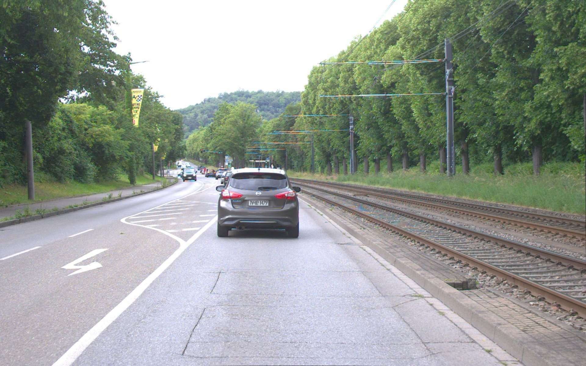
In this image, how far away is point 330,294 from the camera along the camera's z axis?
12.7m

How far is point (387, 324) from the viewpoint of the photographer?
1027 cm

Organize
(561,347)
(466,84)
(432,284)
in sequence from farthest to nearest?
1. (466,84)
2. (432,284)
3. (561,347)

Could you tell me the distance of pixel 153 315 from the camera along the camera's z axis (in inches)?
424

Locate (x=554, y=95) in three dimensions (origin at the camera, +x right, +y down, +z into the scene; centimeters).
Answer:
(1177, -371, 4676)

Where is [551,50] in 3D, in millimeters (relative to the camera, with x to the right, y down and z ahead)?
(10770, -5275, 43191)

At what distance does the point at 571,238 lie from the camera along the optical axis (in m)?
23.5

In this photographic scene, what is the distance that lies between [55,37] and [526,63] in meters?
28.7

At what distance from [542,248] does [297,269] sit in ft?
23.3

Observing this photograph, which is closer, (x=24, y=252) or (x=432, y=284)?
(x=432, y=284)

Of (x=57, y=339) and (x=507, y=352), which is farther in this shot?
(x=57, y=339)

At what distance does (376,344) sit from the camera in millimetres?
9172

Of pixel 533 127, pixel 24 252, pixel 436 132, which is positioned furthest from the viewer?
pixel 436 132

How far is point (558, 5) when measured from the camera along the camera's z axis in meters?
41.1

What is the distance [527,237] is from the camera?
77.0 feet

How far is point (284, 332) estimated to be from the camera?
9648 mm

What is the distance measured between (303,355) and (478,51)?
2079 inches

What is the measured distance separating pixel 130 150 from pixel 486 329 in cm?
7159

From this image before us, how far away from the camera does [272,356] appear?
27.7 feet

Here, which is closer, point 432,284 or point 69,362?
point 69,362

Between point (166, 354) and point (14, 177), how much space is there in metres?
44.9

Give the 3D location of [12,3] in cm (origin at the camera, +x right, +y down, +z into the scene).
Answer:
(-917, -575, 3438)

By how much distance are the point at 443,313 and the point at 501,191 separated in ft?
112
